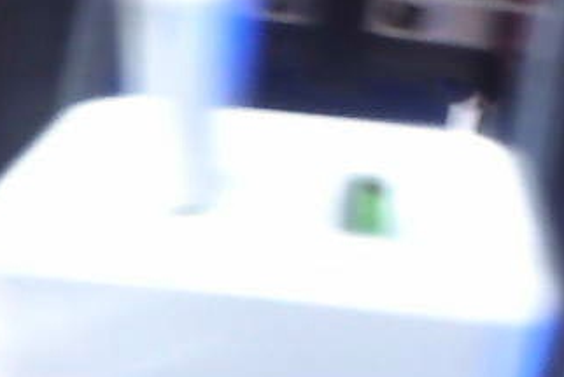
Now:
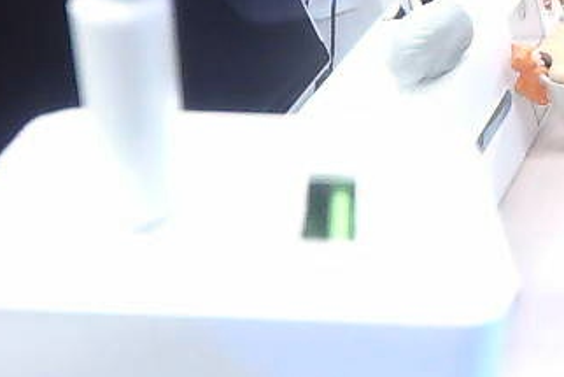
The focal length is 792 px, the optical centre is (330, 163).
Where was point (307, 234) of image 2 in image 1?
moved
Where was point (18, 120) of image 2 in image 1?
hidden
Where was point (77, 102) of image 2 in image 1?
hidden
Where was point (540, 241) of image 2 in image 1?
hidden
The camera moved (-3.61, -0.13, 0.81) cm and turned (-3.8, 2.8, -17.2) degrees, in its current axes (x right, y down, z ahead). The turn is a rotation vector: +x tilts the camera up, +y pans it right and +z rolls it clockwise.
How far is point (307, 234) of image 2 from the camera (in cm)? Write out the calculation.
Match in image 1: it moved, so can't triangulate
Depth ≈ 6.2 cm
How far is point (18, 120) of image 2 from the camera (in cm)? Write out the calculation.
Match in image 1: hidden, so can't triangulate
Depth ≈ 34.5 cm
